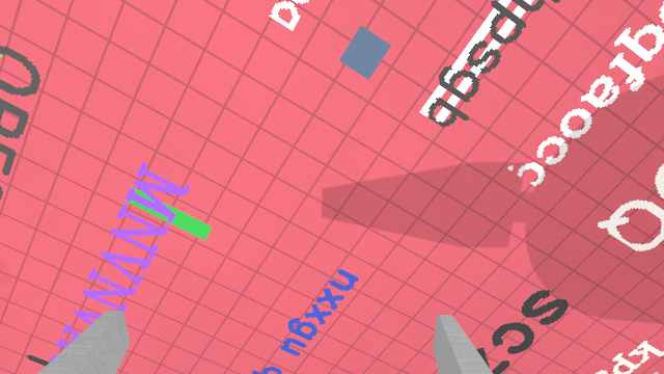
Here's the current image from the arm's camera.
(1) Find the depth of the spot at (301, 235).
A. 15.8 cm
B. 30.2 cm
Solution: A
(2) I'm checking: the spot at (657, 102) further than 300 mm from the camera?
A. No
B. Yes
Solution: A
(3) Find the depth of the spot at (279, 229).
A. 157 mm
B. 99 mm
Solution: A
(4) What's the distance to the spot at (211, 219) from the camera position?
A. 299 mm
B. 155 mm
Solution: B
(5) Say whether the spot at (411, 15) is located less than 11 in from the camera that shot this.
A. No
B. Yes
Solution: B
